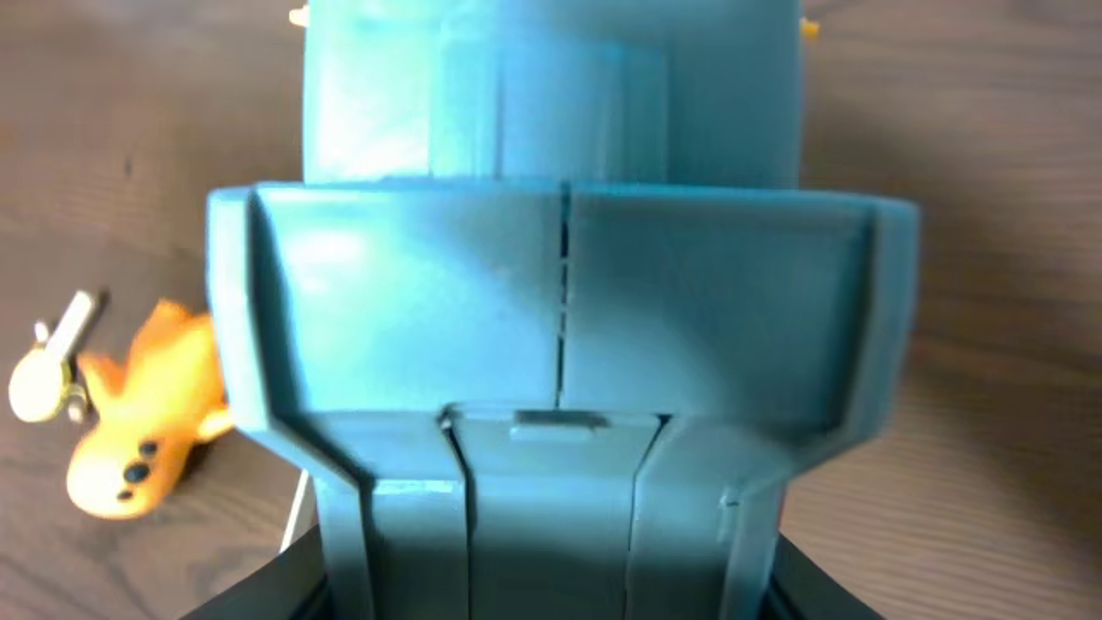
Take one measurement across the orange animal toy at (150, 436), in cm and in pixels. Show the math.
Physical size: about 13.7 cm
Edges: (144, 514), (163, 299)
Apparent size = sqrt((163 - 144)^2 + (514 - 299)^2) = 216 px
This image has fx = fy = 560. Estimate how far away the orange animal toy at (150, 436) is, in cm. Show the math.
Depth = focal length * physical size / apparent size = 560 * 13.7 / 216 = 35.5 cm
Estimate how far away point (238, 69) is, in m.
0.504
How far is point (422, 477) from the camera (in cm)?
6.0
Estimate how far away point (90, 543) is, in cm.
38.8
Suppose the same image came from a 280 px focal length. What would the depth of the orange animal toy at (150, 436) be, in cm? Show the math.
Depth = focal length * physical size / apparent size = 280 * 13.7 / 216 = 17.8 cm
